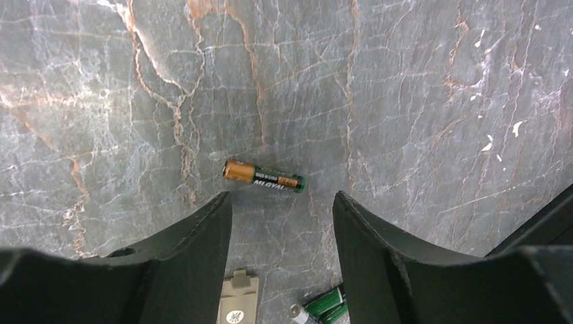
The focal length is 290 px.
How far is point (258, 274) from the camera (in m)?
0.18
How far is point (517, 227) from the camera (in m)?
0.25
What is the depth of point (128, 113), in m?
0.12
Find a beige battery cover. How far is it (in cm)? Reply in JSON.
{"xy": [239, 293], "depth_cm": 17.7}
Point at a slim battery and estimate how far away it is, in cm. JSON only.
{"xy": [239, 171], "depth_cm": 14.3}
